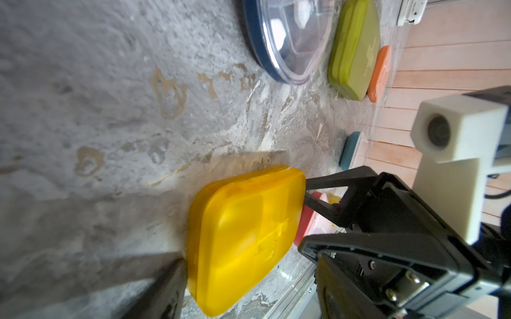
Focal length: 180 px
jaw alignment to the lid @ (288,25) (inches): right 0.8; up 4.2
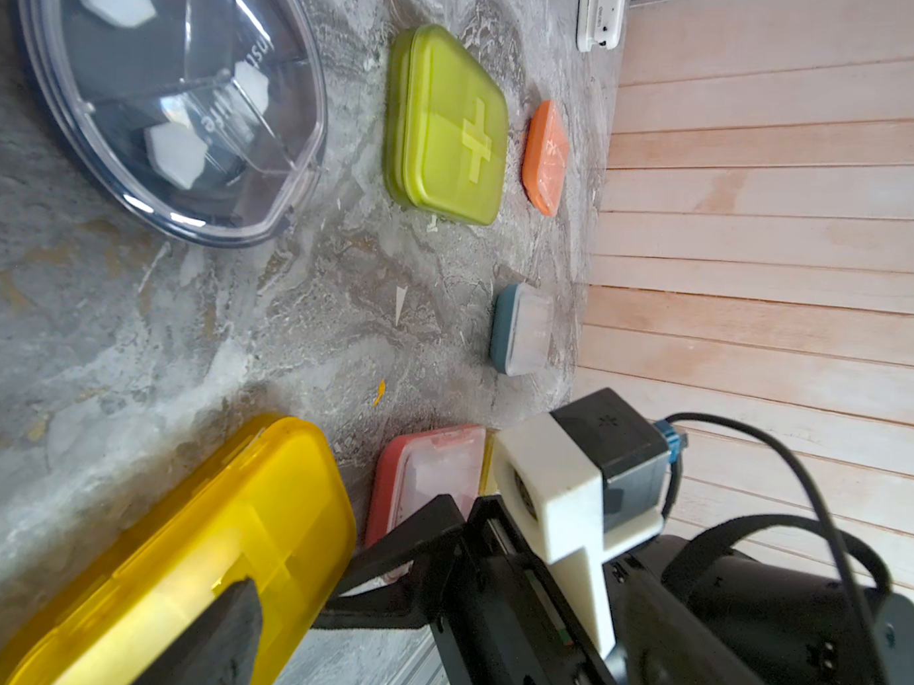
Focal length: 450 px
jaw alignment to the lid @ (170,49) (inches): left 2.5; up 3.9
